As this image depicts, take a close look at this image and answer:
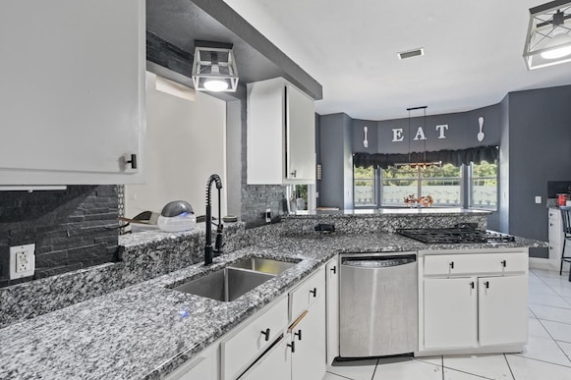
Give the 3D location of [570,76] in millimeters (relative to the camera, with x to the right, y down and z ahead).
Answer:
(4044, -1617, 4287)

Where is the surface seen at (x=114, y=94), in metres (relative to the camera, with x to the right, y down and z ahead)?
(-0.62, -0.34, 1.11)

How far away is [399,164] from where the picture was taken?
232 inches

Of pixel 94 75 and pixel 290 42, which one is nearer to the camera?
pixel 94 75

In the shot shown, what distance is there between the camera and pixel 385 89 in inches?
192

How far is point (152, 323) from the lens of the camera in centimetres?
109

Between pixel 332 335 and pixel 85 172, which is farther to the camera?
pixel 332 335

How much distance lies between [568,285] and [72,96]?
215 inches

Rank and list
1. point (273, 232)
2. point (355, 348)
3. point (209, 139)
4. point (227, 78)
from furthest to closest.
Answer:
point (209, 139) → point (273, 232) → point (355, 348) → point (227, 78)

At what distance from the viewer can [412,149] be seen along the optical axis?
23.1ft

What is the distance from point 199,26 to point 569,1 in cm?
196

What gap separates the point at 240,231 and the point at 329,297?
815mm

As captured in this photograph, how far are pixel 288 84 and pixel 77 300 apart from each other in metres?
2.08

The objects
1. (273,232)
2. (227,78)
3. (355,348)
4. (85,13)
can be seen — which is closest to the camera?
(85,13)

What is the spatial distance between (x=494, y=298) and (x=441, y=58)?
271 cm

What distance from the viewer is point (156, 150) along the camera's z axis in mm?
4925

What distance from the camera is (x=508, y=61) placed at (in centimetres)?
370

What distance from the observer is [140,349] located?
92 cm

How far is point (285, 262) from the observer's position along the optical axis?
2.00 metres

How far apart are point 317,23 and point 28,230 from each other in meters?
2.65

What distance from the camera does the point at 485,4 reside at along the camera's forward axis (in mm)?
2487

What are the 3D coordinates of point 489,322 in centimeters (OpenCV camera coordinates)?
(159, 103, 235)

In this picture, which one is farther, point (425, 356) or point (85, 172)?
point (425, 356)
